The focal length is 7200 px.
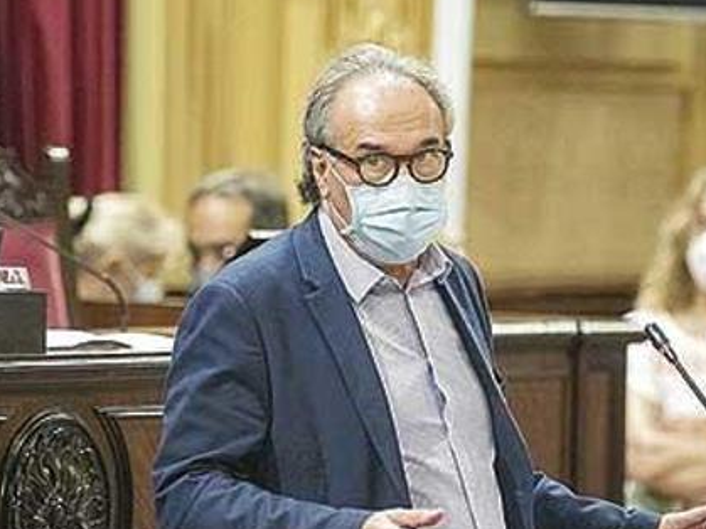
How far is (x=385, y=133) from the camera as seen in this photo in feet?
29.7

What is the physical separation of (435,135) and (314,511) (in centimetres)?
68

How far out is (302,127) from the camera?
9308 mm

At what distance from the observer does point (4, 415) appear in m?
11.2

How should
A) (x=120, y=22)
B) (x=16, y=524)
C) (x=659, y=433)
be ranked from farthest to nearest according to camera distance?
(x=120, y=22)
(x=659, y=433)
(x=16, y=524)

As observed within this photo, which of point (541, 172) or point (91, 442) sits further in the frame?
point (541, 172)

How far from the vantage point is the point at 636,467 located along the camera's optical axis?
14.2 meters

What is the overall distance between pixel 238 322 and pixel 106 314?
571 cm

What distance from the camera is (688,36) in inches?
821

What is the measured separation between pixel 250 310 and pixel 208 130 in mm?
8729

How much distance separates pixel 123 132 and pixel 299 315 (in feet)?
26.8

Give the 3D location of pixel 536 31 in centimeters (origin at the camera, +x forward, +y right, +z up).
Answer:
(2016, 51, 65)

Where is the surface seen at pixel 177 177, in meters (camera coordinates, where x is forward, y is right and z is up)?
(17.52, -0.43, 0.21)

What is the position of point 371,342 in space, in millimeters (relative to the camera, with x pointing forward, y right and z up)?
(9156, 24, -100)

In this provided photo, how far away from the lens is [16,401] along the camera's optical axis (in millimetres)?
11287

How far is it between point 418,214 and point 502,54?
10.9m

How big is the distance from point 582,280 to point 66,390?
8.21 metres

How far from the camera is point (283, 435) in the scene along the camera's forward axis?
29.4 feet

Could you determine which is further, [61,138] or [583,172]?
[583,172]

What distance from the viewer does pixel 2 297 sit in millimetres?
11492

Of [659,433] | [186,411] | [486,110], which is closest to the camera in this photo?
[186,411]

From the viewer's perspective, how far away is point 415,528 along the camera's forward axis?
852 centimetres

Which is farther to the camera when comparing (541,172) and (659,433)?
(541,172)
